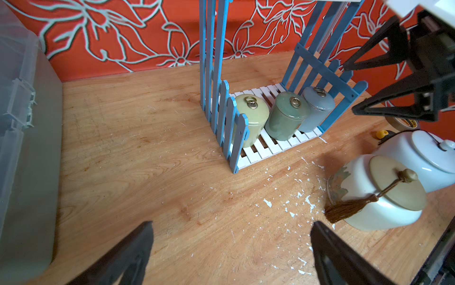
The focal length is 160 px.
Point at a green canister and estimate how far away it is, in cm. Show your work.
Position in the image: (289, 112)
Endpoints: (271, 108), (299, 125)
Apparent size = sqrt((299 - 271)**2 + (125 - 108)**2) = 33 px
Physical size ~ 7.0 cm
Depth = focal length * physical size / apparent size = 160 * 7.0 / 33 = 33.9 cm
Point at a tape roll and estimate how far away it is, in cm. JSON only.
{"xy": [402, 124], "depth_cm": 53.6}
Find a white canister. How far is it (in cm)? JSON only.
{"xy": [367, 174], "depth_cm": 29.4}
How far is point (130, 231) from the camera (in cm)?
26.9
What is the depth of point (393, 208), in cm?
26.7
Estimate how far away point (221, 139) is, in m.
0.366
